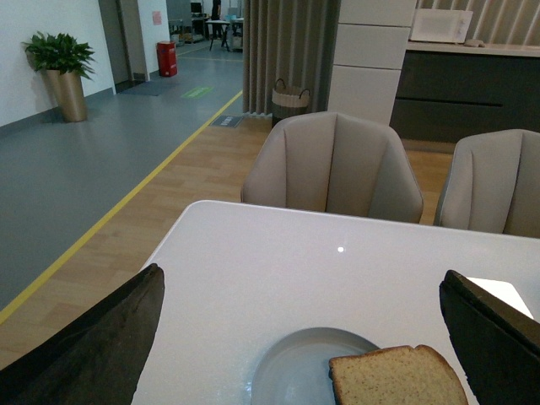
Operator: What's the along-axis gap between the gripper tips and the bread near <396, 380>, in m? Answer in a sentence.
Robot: Projected onto the approach axis, the distance from the fingertips to the bread near <396, 380> comes to 0.160 metres.
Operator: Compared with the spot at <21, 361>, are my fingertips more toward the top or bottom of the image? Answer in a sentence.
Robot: The fingertips are nearer the top of the image than the spot at <21, 361>.
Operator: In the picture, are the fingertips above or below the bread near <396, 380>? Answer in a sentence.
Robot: In the picture, the fingertips are above the bread near <396, 380>.
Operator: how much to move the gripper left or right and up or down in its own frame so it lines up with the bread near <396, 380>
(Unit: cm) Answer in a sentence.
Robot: In the tool frame, pointing the fingers straight at the bread near <396, 380> calls for a shift of 14.1 centimetres right and 30.4 centimetres down.
